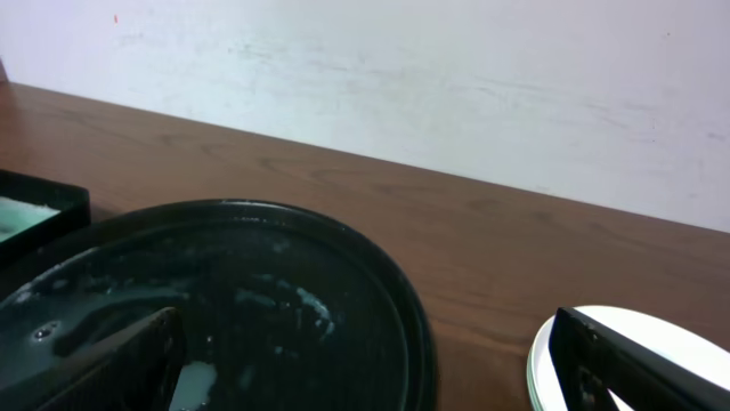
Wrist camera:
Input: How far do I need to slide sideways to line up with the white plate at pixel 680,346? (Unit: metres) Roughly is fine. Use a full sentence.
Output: Measured sideways from the fingers, the position of the white plate at pixel 680,346 is 0.25 m to the right.
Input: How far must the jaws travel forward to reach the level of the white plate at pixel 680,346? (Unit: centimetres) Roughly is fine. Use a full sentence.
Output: Measured along the approach axis, the fingertips are short of the white plate at pixel 680,346 by 15 cm.
